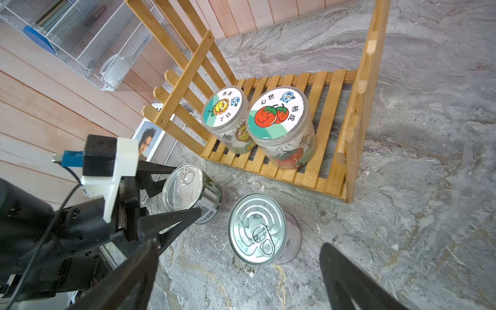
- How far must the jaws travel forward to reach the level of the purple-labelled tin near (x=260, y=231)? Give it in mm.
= 80
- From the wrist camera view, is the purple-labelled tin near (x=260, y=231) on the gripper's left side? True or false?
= false
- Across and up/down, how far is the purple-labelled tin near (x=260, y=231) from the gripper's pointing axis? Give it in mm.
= right 25, down 79
